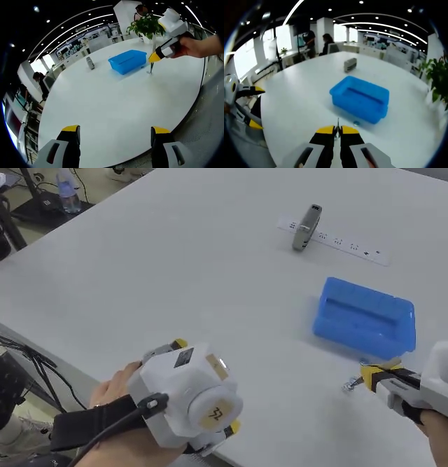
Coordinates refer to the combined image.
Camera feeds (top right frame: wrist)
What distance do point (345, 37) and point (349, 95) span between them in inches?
243.45

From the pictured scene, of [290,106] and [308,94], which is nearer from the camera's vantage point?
[290,106]

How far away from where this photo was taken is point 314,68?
1.644 ft

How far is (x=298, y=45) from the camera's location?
1.370 m

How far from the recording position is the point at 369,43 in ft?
13.561

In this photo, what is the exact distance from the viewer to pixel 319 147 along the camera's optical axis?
5.1 centimetres

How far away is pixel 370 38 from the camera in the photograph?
3854 millimetres

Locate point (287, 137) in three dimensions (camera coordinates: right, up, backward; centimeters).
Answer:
(-13.7, -13.4, -13.8)

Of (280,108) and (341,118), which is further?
(280,108)

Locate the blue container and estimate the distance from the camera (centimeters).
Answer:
(360, 96), 26.7 centimeters

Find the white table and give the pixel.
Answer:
(294,105)

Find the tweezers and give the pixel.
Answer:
(338, 123)

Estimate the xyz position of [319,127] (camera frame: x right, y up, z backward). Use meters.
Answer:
(-0.047, -0.101, -0.178)

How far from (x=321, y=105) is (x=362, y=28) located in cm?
674.0

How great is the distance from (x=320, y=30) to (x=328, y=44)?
2.878 meters

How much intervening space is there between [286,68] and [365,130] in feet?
2.488

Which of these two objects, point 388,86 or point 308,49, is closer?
point 388,86

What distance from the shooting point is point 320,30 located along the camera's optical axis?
3041 mm

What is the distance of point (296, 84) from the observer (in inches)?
13.68

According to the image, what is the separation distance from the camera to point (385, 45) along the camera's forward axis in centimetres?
370.6
